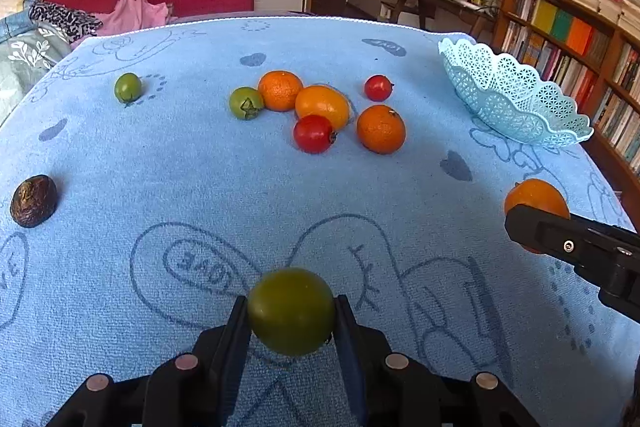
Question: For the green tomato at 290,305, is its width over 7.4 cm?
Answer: No.

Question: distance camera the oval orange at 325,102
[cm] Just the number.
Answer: 21.7

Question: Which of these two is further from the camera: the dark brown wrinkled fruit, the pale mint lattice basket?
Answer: pale mint lattice basket

